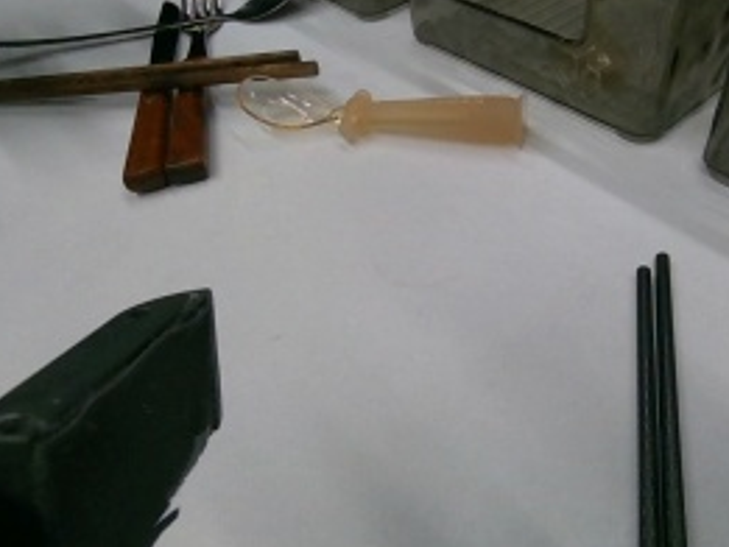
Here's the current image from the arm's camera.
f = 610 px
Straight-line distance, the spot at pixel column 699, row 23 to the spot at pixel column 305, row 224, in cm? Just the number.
16.0
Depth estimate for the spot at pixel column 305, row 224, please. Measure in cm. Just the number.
23.2
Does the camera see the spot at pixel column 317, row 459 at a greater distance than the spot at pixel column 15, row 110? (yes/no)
no
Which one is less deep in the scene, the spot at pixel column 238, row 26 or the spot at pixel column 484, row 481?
spot at pixel column 484, row 481
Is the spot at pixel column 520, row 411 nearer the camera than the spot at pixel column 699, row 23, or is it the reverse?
spot at pixel column 520, row 411
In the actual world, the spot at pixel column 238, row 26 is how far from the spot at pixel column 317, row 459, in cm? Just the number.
28.4
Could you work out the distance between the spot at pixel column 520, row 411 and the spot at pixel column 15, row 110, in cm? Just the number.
30.8
